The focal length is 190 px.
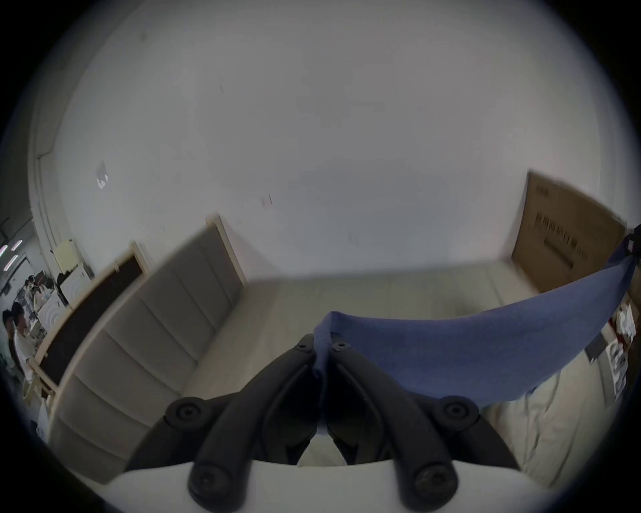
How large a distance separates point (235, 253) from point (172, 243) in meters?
0.480

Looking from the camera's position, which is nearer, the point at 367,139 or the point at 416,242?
the point at 367,139

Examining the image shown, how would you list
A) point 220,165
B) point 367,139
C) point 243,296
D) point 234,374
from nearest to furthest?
point 234,374
point 367,139
point 220,165
point 243,296

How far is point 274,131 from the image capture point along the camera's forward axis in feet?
1.948

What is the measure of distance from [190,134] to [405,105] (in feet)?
2.913

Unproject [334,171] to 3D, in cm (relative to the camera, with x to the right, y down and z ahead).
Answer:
(5.0, -31.8, 66.0)

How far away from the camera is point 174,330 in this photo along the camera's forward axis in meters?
0.479

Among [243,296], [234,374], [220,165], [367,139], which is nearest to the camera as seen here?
[234,374]

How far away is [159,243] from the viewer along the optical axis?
95.6 cm

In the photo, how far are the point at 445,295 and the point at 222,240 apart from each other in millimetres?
985

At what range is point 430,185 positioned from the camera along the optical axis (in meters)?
0.629

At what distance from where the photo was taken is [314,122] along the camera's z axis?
56.8cm

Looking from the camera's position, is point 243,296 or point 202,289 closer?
point 202,289

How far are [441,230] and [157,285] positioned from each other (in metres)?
1.095

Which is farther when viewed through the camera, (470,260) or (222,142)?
(470,260)

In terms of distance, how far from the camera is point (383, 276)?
80.0 centimetres

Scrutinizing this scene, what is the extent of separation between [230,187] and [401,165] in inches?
27.69

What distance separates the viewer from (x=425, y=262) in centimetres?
81.0

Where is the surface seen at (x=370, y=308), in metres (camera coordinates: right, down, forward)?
(0.180, 0.184, 0.656)

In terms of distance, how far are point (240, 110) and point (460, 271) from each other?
115.1 cm

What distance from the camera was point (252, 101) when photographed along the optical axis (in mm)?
530

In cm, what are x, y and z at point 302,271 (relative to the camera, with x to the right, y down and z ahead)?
(-9.0, 6.6, 92.2)

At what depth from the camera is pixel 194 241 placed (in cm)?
63.9
